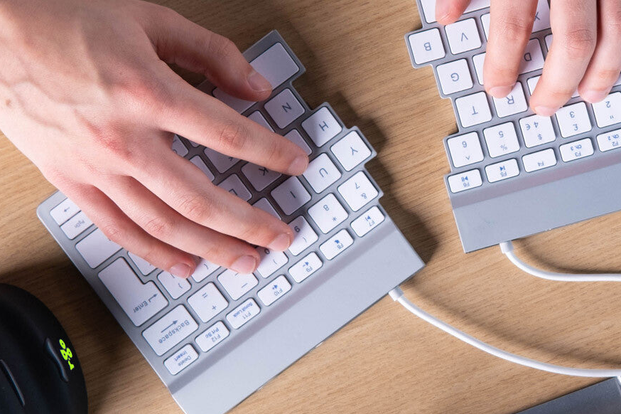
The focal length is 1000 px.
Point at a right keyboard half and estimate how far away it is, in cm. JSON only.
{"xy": [605, 135], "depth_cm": 48.4}
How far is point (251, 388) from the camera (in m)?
0.49
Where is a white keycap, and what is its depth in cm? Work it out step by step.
Pixel: (131, 292)
Edge pixels: (106, 267), (154, 314)
Apparent size = √((154 − 106)² + (314 − 267)²) = 67 px
True size ≈ 3.3 cm
Depth = focal length × true size / apparent size = 1000 × 3.3 / 67 = 49.3 cm
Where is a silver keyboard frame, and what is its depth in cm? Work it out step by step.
Pixel: (277, 317)
Edge pixels: (153, 367), (380, 198)
Apparent size = √((380 − 153)² + (367 − 198)²) = 283 px
True size ≈ 13.9 cm
Depth = focal length × true size / apparent size = 1000 × 13.9 / 283 = 49.1 cm
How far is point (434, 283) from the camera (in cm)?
51.0
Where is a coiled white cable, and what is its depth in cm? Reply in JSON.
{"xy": [565, 277], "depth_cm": 50.1}
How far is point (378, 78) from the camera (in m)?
0.50
